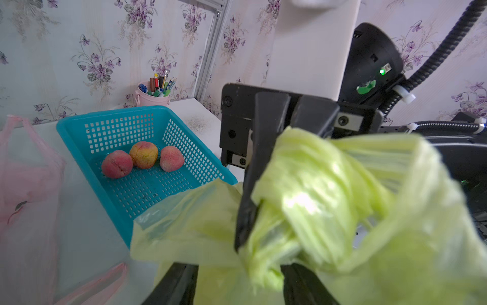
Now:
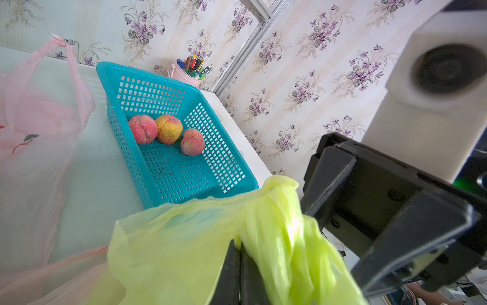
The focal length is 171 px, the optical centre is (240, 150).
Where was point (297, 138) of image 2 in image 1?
hidden
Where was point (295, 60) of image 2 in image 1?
[259, 40]
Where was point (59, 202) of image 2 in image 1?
[54, 252]
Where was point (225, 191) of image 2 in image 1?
hidden
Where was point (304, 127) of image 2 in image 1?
hidden
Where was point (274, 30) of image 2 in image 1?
[231, 16]
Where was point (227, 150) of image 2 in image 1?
[203, 156]
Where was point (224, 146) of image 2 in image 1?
[200, 153]
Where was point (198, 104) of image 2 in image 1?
[169, 121]
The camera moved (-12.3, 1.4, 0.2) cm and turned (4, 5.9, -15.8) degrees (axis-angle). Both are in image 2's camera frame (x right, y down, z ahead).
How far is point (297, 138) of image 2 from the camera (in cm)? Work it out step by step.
Match in image 1: hidden, so can't triangulate
Depth ≈ 76.8 cm
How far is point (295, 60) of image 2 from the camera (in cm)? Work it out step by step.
Match in image 1: (259, 40)
Lens distortion: small, but non-square pixels can throw off triangulation
Depth ≈ 72.6 cm
